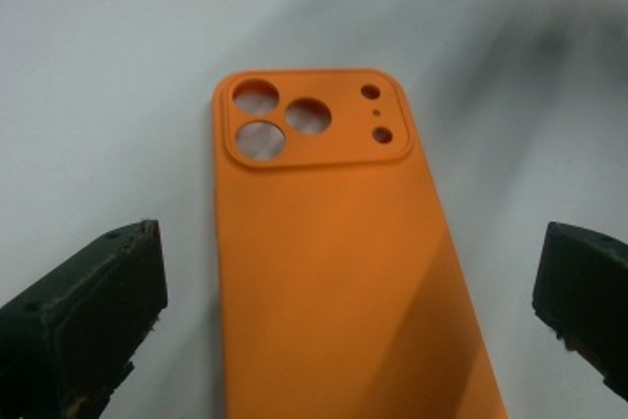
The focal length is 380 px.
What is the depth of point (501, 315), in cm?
12.7
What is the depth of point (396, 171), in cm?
13.3
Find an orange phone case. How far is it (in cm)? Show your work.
Position in the image: (339, 262)
Edges: (218, 252), (450, 240)
Size in the image = sqrt((450 - 218)**2 + (252 - 240)**2) = 232 px
Actual size ~ 7.4 cm
Distance = focal length * actual size / size in the image = 380 * 7.4 / 232 = 12.1 cm
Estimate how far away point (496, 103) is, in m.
0.169
